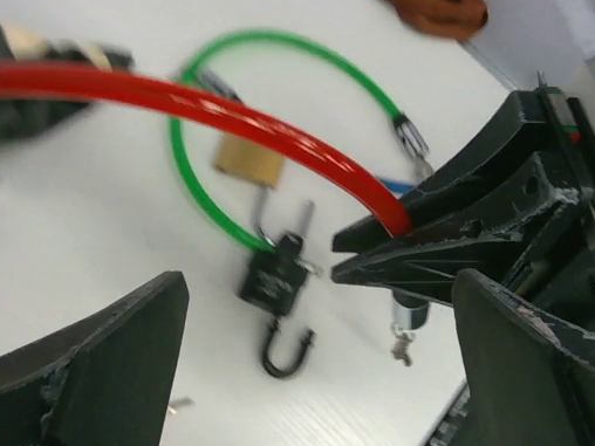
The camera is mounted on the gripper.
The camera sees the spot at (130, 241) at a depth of 0.470 meters.
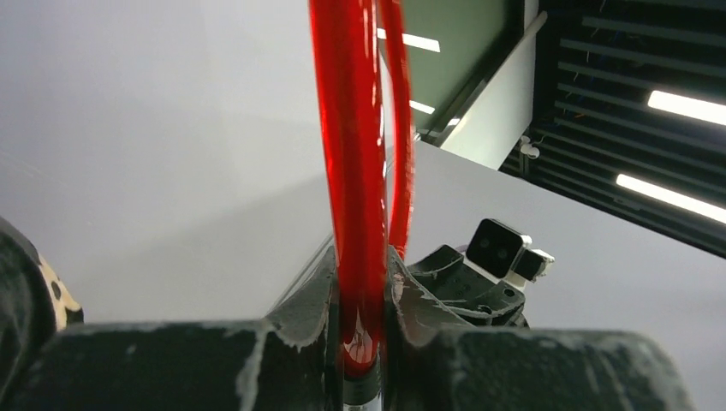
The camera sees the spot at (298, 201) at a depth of 1.013 meters.
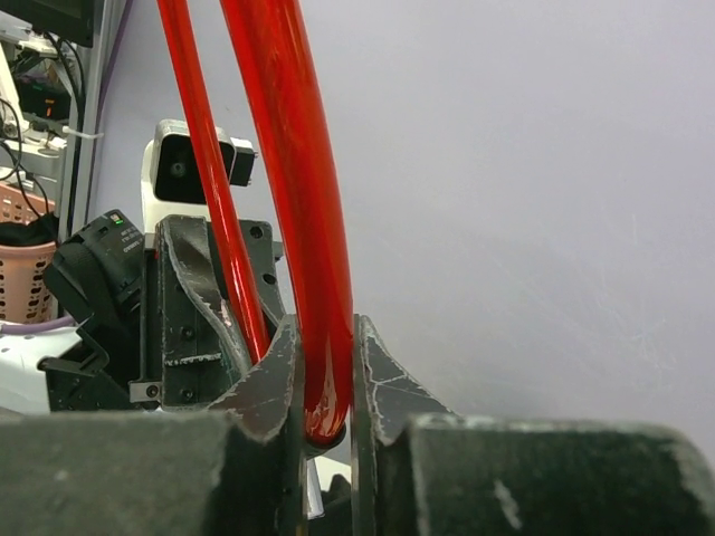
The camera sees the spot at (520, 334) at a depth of 0.662 meters.
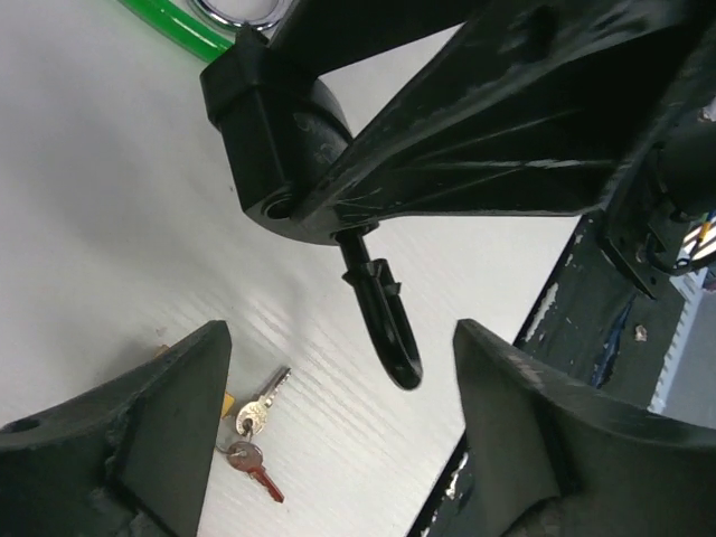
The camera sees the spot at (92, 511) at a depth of 0.070 meters.
